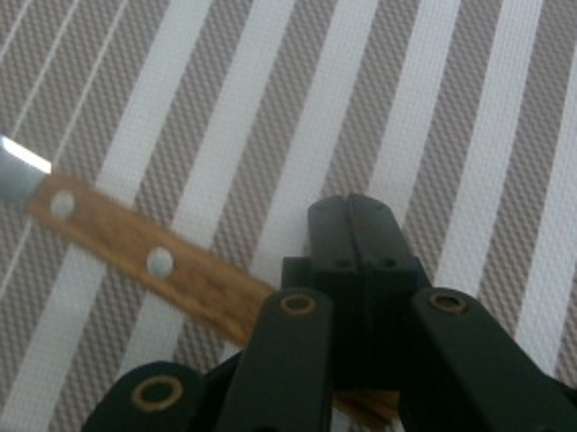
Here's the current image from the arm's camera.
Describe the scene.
A knife with a brown wooden handle lies on a woven surface with grey-brown and white stripes. The dark jaws of a gripper reach in from the bottom, partly covering the handle.
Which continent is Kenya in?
Kenya is in Africa.
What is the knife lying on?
A striped woven surface
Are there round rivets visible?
Yes, there are
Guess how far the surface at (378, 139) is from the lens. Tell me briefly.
The surface at (378, 139) sits about 4.6 in away.
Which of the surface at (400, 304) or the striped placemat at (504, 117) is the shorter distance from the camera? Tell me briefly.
The surface at (400, 304) is closer.
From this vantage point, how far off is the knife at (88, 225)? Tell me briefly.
It's about 4.4 in away.
